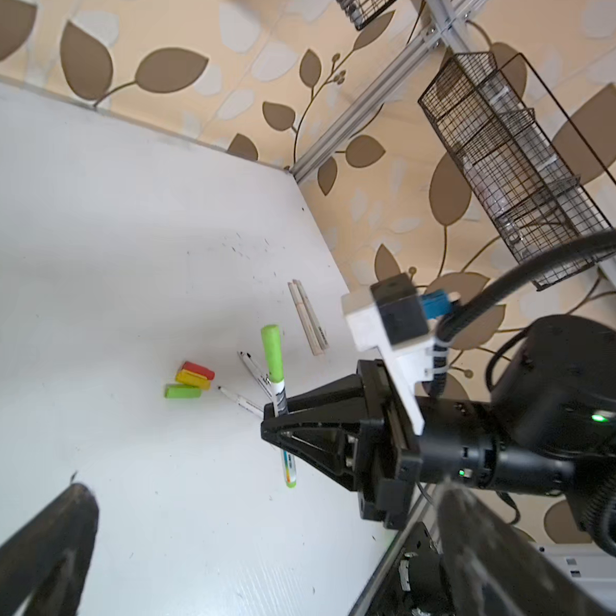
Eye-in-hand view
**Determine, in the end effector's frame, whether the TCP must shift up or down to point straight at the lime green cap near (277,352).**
Down

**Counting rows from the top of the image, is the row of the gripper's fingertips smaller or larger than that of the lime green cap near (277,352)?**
Larger

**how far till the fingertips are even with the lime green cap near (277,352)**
About 14.6 cm

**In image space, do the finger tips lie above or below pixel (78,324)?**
Below

